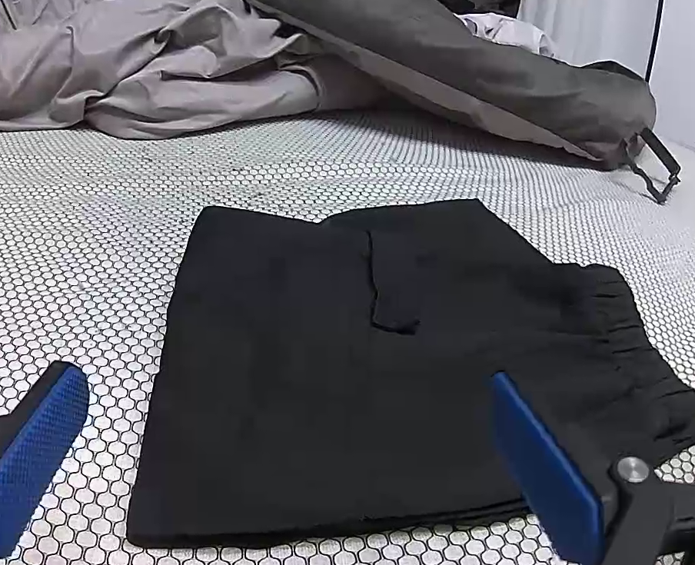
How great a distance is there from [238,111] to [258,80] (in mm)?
62

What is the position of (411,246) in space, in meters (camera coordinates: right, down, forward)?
(0.058, -0.032, 0.428)

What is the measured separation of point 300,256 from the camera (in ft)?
1.309

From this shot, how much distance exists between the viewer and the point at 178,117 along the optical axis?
629 mm

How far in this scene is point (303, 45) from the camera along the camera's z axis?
0.678 m

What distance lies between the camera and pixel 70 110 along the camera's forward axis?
0.579 meters

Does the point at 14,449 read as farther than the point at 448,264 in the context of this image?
No

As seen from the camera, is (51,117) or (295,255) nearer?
(295,255)

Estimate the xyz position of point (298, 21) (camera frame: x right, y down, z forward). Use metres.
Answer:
(-0.069, -0.413, 0.674)

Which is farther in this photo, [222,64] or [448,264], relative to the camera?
[222,64]

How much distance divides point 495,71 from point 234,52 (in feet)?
1.296

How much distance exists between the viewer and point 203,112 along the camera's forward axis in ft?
2.087

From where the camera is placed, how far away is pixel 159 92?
0.614 meters

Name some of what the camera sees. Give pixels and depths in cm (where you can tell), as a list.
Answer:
- dark grey cover [413,38]: 63.7 cm
- crumpled grey duvet [51,61]: 56.9 cm
- strap buckle [655,169]

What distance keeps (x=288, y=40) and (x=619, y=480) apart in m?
0.732

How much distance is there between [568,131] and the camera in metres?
0.665

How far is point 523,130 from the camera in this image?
2.181 feet

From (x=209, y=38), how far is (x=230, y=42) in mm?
35
